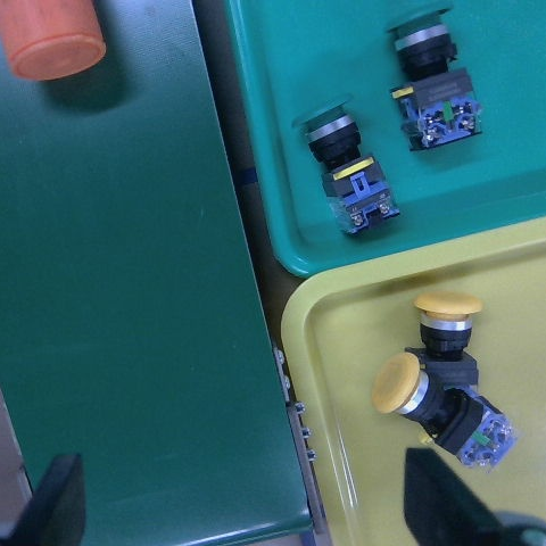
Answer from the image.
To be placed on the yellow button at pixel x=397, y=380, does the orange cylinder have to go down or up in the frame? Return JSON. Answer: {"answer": "down"}
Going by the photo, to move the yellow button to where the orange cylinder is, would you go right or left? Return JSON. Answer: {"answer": "left"}
